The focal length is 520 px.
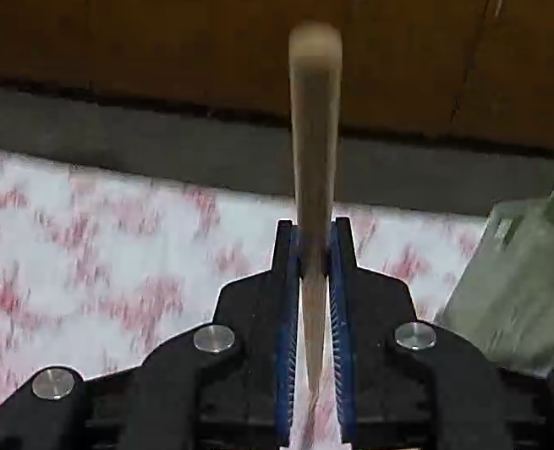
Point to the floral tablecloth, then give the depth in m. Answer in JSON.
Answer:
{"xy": [20, 317], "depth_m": 0.325}

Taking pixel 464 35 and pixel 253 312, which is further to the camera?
pixel 464 35

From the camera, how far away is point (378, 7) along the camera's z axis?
132.2 centimetres

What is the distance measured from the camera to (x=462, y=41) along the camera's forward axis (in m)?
1.374

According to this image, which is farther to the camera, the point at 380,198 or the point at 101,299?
the point at 380,198

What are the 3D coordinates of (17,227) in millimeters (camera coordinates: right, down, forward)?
(-206, 11, 381)

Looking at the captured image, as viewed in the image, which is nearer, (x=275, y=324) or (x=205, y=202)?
(x=275, y=324)

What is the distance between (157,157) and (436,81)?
2.821 ft

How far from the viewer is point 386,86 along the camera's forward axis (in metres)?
1.494

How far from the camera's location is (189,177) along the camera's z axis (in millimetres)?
1433

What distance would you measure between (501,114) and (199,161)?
96.1cm

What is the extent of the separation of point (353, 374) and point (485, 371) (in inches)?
0.76

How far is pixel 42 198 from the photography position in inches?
16.01

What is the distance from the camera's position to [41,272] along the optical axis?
1.165 ft

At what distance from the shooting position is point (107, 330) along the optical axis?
1.094ft

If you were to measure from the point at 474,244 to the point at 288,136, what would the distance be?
48.39 inches

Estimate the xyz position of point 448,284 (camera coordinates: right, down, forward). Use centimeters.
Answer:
(13.4, 5.1, 39.9)

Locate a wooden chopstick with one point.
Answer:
(316, 131)

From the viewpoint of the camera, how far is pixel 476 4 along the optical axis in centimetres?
129.1
